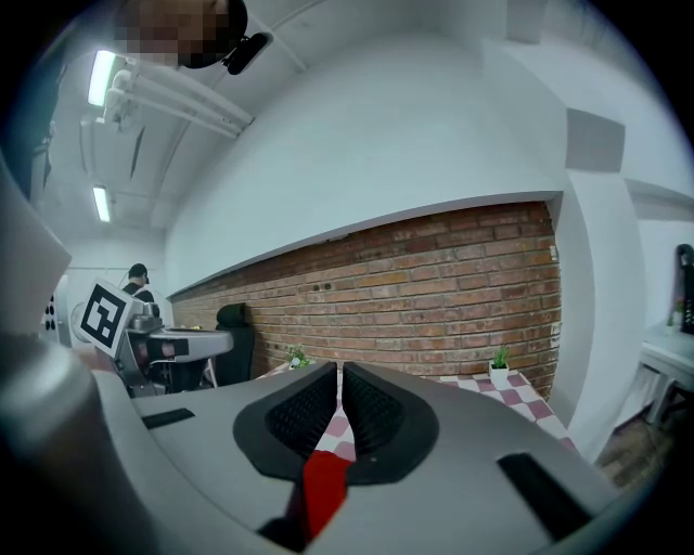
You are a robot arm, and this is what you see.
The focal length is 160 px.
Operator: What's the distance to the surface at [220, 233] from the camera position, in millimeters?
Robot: 1113 millimeters
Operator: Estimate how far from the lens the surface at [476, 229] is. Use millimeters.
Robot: 524 millimeters
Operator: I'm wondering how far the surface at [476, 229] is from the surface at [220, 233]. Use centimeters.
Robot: 163.2 centimeters
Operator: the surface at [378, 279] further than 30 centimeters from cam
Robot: Yes
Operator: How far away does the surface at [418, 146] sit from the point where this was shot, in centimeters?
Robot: 48.4 centimeters
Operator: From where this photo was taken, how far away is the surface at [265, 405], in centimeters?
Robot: 5.0 centimeters
